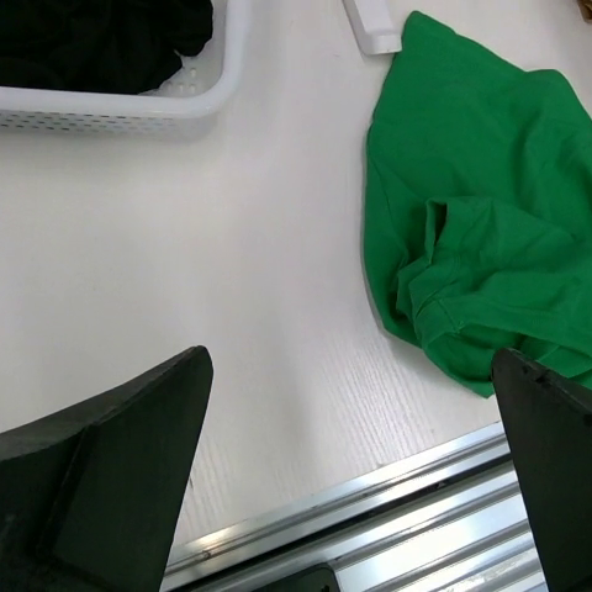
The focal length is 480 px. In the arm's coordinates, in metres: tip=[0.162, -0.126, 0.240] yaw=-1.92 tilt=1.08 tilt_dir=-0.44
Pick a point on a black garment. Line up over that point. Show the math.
Black garment: at (93, 46)
Where the gripper would land: (309, 386)
Gap right in the picture ≈ -0.164 m
Gap up in the picture ≈ 0.234 m
Picture right, in the arm's axes = (cos(yaw), sin(yaw)) = (cos(-1.92), sin(-1.92)) = (-0.342, -0.940)
Picture up, in the arm's axes = (-sin(yaw), cos(yaw)) = (0.940, -0.342)
Move = gap right × picture right + gap up × picture up = -0.164 × (-0.342, -0.940) + 0.234 × (0.940, -0.342) = (0.276, 0.074) m
Target = tip + move = (0.162, -0.126) + (0.276, 0.074) = (0.438, -0.052) m
Distance to move = √(0.276² + 0.074²) = 0.286 m
Lined up already (within 0.02 m)? 0.286 ≥ 0.02, so no
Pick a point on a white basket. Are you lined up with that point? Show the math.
White basket: at (180, 110)
Where the gripper would land: (309, 386)
Gap right in the picture ≈ -0.090 m
Gap up in the picture ≈ 0.162 m
Picture right, in the arm's axes = (cos(yaw), sin(yaw)) = (cos(-1.92), sin(-1.92)) = (-0.342, -0.940)
Picture up, in the arm's axes = (-sin(yaw), cos(yaw)) = (0.940, -0.342)
Move = gap right × picture right + gap up × picture up = -0.090 × (-0.342, -0.940) + 0.162 × (0.940, -0.342) = (0.183, 0.029) m
Target = tip + move = (0.162, -0.126) + (0.183, 0.029) = (0.345, -0.097) m
Distance to move = √(0.183² + 0.029²) = 0.185 m
Lined up (within 0.02 m)? 0.185 ≥ 0.02, so no
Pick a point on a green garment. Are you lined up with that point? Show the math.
Green garment: at (514, 234)
Where the gripper would land: (309, 386)
Gap right in the picture ≈ 0.162 m
Gap up in the picture ≈ 0.124 m
Picture right, in the arm's axes = (cos(yaw), sin(yaw)) = (cos(-1.92), sin(-1.92)) = (-0.342, -0.940)
Picture up, in the arm's axes = (-sin(yaw), cos(yaw)) = (0.940, -0.342)
Move = gap right × picture right + gap up × picture up = 0.162 × (-0.342, -0.940) + 0.124 × (0.940, -0.342) = (0.061, -0.195) m
Target = tip + move = (0.162, -0.126) + (0.061, -0.195) = (0.223, -0.321) m
Distance to move = √(0.061² + (-0.195)²) = 0.204 m
Lined up (within 0.02 m)? 0.204 ≥ 0.02, so no
